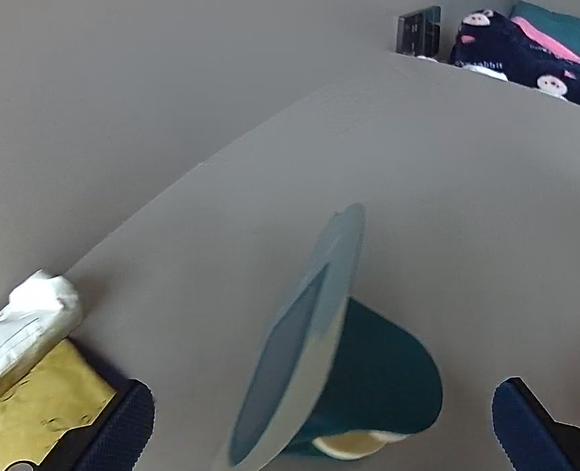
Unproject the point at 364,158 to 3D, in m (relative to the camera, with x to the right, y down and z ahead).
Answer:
(0.046, -0.049, 0.258)

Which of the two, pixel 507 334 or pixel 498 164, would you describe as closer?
pixel 507 334

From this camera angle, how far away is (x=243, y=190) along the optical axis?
23.8 cm

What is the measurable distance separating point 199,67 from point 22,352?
7.21 inches

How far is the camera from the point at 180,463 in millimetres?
121

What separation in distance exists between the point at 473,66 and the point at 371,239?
0.48 m

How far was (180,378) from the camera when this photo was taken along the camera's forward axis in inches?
5.79

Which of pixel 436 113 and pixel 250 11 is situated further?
pixel 436 113

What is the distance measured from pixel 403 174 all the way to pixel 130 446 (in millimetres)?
210

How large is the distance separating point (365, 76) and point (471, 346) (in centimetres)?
30.3

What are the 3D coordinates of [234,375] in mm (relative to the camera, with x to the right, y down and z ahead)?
(-21, 51, 148)

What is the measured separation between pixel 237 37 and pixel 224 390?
0.21 metres

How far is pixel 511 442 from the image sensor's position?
83 millimetres

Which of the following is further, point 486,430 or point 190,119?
point 190,119

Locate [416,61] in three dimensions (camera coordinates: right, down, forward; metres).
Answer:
(0.135, -0.195, 0.421)

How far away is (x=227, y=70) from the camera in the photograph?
0.26 metres

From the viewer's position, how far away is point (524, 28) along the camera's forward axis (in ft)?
1.78

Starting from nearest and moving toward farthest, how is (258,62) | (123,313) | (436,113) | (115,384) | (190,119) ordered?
(115,384) → (123,313) → (190,119) → (258,62) → (436,113)

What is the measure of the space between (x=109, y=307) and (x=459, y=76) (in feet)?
1.27

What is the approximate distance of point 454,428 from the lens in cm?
12.5

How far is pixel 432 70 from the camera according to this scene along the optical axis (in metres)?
0.40

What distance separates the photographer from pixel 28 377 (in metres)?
0.13

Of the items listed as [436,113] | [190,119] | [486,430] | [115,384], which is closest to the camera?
[486,430]
